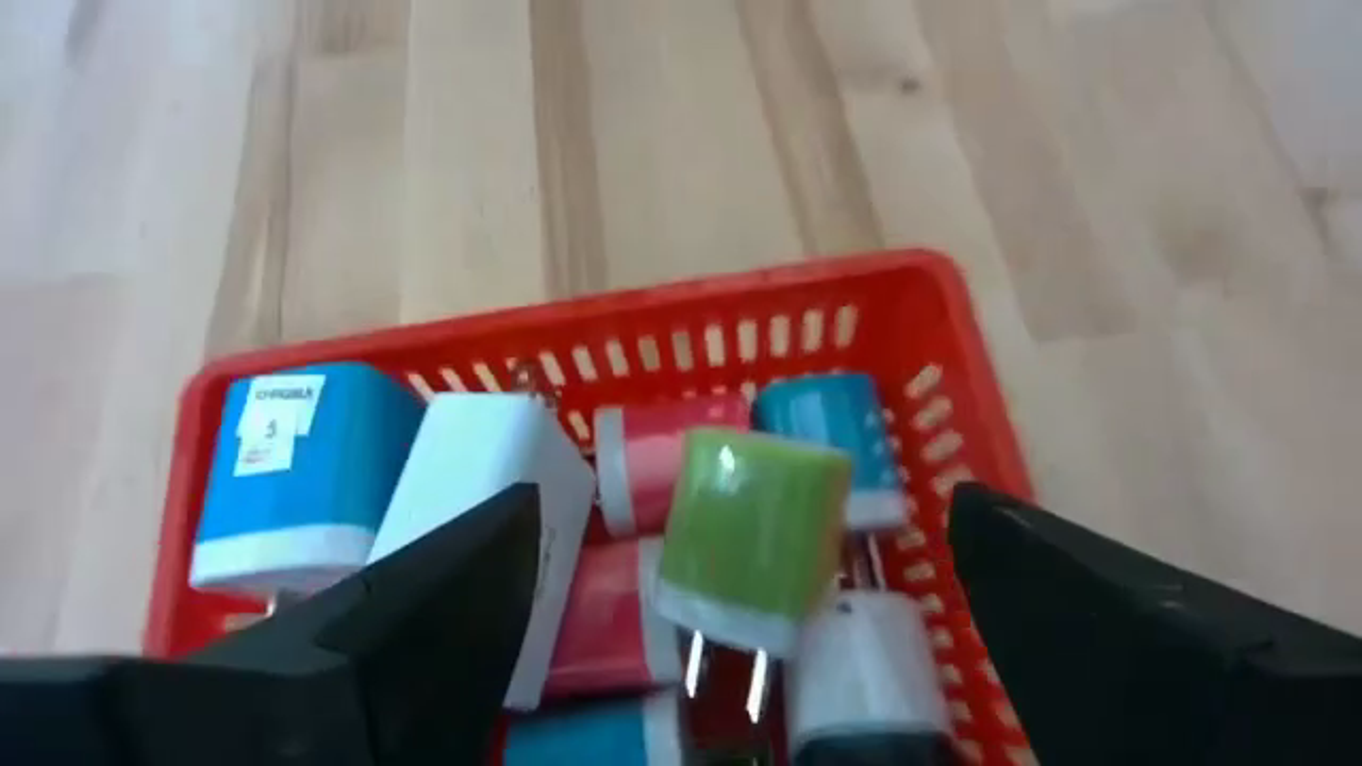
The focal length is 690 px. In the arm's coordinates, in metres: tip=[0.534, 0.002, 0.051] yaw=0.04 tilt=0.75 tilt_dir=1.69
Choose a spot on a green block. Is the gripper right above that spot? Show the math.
Green block: pixel (743, 530)
Where the gripper would land: (750, 509)
Error right in the image ≈ -0.001 m
Error up in the image ≈ -0.003 m
Image right, in the arm's axes = (cos(yaw), sin(yaw)) = (cos(0.04), sin(0.04)) = (0.999, 0.040)
Image up, in the arm's axes = (-sin(yaw), cos(yaw)) = (-0.040, 0.999)
Move = error right × image right + error up × image up = -0.001 × (0.999, 0.040) + (-0.003) × (-0.040, 0.999) = (-0.001, -0.003) m
Goal = tip + move = (0.534, 0.002) + (-0.001, -0.003) = (0.533, -0.001) m
Length of the move = √((-0.001)² + (-0.003)²) = 0.003 m
Lined up (within 0.02 m)? 0.003 < 0.02, so yes
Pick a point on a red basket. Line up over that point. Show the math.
Red basket: pixel (935, 339)
Where the gripper would land: (750, 509)
Error right in the image ≈ 0.036 m
Error up in the image ≈ 0.036 m
Image right, in the arm's axes = (cos(yaw), sin(yaw)) = (cos(0.04), sin(0.04)) = (0.999, 0.040)
Image up, in the arm's axes = (-sin(yaw), cos(yaw)) = (-0.040, 0.999)
Move = error right × image right + error up × image up = 0.036 × (0.999, 0.040) + 0.036 × (-0.040, 0.999) = (0.035, 0.037) m
Goal = tip + move = (0.534, 0.002) + (0.035, 0.037) = (0.569, 0.039) m
Length of the move = √(0.035² + 0.037²) = 0.051 m
Lined up already (within 0.02 m)? 0.051 ≥ 0.02, so no
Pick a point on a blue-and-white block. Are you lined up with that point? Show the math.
Blue-and-white block: pixel (288, 479)
Where the gripper would land: (750, 509)
Error right in the image ≈ -0.076 m
Error up in the image ≈ 0.006 m
Image right, in the arm's axes = (cos(yaw), sin(yaw)) = (cos(0.04), sin(0.04)) = (0.999, 0.040)
Image up, in the arm's axes = (-sin(yaw), cos(yaw)) = (-0.040, 0.999)
Move = error right × image right + error up × image up = -0.076 × (0.999, 0.040) + 0.006 × (-0.040, 0.999) = (-0.076, 0.003) m
Goal = tip + move = (0.534, 0.002) + (-0.076, 0.003) = (0.458, 0.005) m
Length of the move = √((-0.076)² + 0.003²) = 0.076 m
Lined up (within 0.02 m)? 0.076 ≥ 0.02, so no
